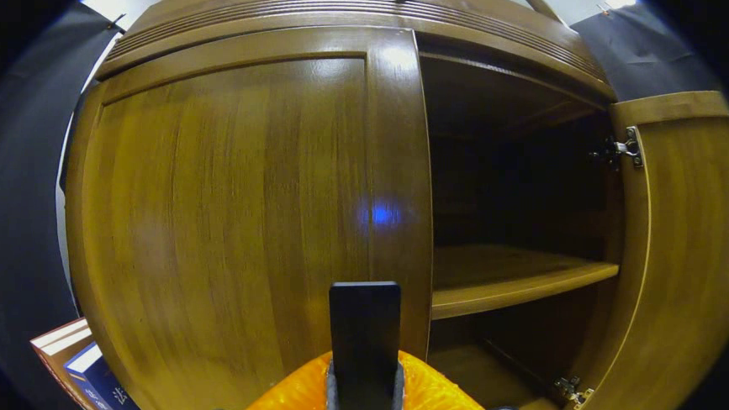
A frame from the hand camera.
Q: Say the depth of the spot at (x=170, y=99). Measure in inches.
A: 4.9 in
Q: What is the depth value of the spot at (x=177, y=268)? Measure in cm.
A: 12.5 cm
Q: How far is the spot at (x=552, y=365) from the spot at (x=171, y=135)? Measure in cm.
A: 54.1 cm
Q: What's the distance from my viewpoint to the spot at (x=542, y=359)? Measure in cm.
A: 29.6 cm
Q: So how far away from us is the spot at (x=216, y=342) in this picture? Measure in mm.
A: 128 mm
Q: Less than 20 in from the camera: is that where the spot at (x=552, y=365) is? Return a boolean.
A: true
